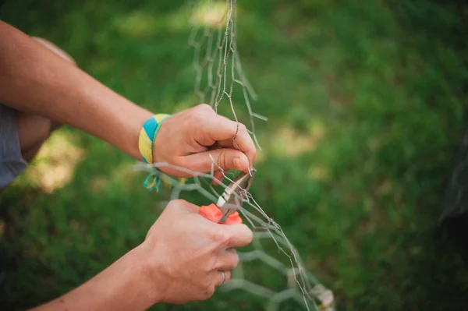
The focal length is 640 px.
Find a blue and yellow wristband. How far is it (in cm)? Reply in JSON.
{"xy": [149, 148], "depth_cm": 66.2}
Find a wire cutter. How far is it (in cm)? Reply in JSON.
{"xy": [229, 201], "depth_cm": 62.5}
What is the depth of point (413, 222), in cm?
87.4
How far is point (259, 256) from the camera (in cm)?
84.2
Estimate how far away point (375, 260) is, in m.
0.841
